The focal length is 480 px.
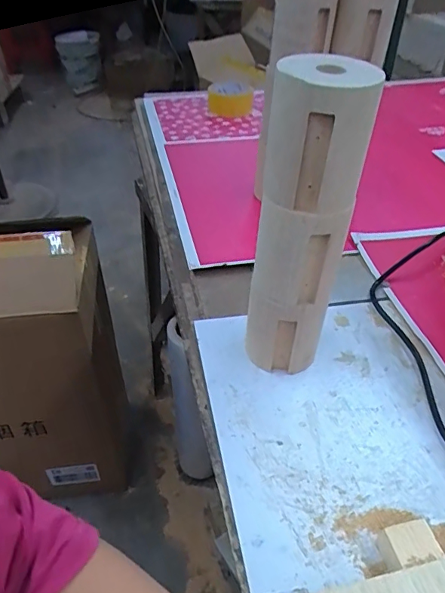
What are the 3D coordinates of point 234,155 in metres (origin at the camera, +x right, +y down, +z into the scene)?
(0.027, -0.303, 1.020)

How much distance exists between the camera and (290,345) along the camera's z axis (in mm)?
488

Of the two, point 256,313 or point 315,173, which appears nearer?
point 315,173

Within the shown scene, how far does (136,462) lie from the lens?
46.08 inches

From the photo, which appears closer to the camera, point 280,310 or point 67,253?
point 280,310

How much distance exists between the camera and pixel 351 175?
38.2 cm

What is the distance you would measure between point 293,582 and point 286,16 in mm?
674

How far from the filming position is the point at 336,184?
0.378m

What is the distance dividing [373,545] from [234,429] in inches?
5.95

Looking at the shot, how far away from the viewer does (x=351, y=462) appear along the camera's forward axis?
43.8cm

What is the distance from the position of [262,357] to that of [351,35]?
18.15 inches

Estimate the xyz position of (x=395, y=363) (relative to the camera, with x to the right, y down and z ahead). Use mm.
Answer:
(193, 74, 530)

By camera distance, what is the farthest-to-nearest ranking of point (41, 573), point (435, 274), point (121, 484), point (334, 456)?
point (121, 484) > point (435, 274) > point (334, 456) > point (41, 573)

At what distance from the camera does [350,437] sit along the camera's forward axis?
0.458 meters

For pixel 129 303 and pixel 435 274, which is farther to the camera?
pixel 129 303

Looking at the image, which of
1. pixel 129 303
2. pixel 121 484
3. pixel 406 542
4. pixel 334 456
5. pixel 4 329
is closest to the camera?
pixel 406 542

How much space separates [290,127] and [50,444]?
81.8 cm

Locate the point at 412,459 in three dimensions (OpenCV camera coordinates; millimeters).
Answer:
(177, 152, 443)

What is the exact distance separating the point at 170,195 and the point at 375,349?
1.482 feet

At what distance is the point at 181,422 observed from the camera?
118.6 centimetres

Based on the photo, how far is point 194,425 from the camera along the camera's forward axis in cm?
117.8

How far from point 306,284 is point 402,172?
0.608 meters

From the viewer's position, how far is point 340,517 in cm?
39.8
